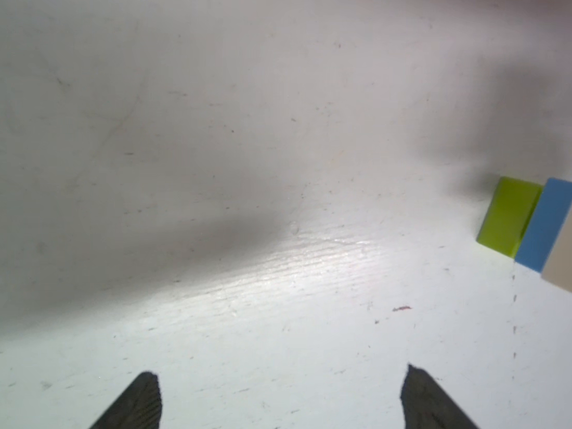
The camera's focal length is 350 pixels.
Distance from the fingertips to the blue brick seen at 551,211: 5 inches.
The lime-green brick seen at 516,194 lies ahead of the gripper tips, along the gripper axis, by 3 inches.
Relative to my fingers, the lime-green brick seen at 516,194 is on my right.
